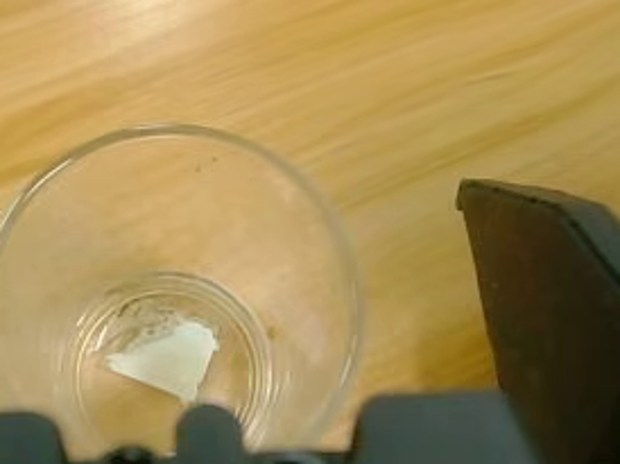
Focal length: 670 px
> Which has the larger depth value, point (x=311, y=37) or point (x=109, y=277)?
Checking point (x=311, y=37) against point (x=109, y=277), the farther from the camera turns out to be point (x=311, y=37).
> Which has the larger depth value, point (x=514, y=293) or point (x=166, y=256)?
Checking point (x=514, y=293) against point (x=166, y=256), the farther from the camera turns out to be point (x=166, y=256).
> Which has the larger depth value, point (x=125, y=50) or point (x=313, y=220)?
Checking point (x=125, y=50) against point (x=313, y=220), the farther from the camera turns out to be point (x=125, y=50).
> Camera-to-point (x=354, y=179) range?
From where the picture was taken, point (x=354, y=179) is about 23.6 cm away.
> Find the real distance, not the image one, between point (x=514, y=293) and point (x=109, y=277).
The actual distance between point (x=514, y=293) and point (x=109, y=277) is close to 13.1 cm.
